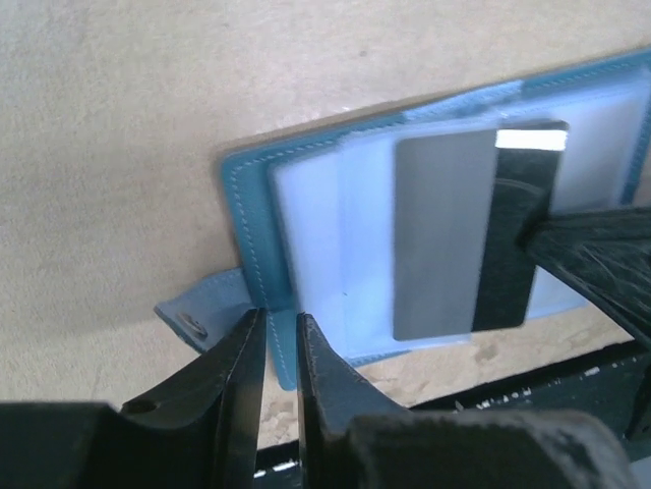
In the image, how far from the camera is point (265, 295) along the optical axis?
0.154 m

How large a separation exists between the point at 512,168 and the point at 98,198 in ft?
0.422

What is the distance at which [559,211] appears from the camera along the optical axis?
16.3 cm

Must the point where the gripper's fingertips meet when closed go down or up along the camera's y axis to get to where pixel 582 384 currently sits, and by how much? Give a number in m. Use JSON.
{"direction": "down", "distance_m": 0.056}

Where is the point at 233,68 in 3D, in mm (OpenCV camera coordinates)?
(-25, -47, 116)

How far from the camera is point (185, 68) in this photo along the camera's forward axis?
0.369 feet

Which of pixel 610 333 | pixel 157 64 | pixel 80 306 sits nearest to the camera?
pixel 157 64

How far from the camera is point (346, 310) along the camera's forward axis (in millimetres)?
164

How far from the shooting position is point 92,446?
31mm

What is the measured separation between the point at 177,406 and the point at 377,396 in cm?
3.5

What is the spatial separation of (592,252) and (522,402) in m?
0.137

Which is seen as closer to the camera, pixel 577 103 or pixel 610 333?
pixel 577 103

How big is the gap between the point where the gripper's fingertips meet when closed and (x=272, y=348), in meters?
0.027

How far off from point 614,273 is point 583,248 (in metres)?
0.012

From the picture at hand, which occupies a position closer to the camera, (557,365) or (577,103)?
(577,103)

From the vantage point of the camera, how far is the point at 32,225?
4.72 inches

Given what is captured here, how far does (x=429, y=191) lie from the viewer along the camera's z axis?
0.477 feet

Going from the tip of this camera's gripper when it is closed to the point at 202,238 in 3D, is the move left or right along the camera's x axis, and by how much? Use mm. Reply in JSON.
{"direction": "left", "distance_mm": 24}

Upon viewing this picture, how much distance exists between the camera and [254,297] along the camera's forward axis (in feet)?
0.504

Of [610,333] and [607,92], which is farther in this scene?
[610,333]

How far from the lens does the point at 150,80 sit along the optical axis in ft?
0.365

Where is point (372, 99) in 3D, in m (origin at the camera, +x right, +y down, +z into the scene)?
(0.014, -0.044, 0.133)

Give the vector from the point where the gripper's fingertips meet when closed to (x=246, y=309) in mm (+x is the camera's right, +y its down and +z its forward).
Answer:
(-13, -3, 6)

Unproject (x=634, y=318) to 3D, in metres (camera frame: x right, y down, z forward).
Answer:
(0.099, 0.024, 0.144)

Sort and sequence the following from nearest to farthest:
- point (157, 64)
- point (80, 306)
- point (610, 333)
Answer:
point (157, 64) < point (80, 306) < point (610, 333)

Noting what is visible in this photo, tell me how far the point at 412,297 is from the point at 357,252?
3.2cm
